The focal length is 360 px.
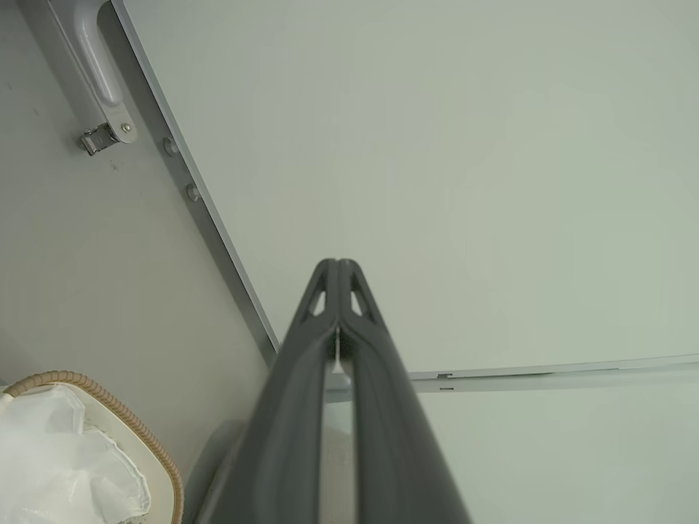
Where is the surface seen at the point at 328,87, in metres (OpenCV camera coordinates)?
(-0.030, -0.255, 0.515)

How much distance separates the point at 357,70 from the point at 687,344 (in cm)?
77.0

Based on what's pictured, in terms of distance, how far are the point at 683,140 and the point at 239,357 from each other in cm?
84.6

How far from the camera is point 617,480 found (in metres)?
0.953

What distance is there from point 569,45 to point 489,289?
0.406m

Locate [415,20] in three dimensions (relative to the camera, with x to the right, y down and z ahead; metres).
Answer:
(0.085, -0.312, 0.453)

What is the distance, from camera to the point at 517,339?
0.754 meters

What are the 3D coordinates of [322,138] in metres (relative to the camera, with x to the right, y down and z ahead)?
(-0.043, -0.195, 0.560)

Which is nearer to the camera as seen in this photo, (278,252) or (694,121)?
(694,121)

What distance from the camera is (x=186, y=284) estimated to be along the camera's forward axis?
661 millimetres

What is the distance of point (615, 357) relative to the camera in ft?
2.409

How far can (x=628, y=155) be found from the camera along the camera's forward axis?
50.2 centimetres

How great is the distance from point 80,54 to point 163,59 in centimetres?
12.9

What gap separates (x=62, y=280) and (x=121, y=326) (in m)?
0.110

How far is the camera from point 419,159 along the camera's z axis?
56.2 centimetres

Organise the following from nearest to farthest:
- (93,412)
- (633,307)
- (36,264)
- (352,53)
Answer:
1. (93,412)
2. (36,264)
3. (352,53)
4. (633,307)

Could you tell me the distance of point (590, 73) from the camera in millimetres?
453

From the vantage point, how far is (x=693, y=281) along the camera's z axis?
598 mm

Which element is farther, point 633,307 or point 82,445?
point 633,307

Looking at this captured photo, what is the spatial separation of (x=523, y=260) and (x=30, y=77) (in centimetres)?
78.2

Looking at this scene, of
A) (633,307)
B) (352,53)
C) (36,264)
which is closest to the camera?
(36,264)

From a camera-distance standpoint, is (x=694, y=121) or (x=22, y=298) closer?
(x=22, y=298)

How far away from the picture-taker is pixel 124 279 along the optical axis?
528 millimetres
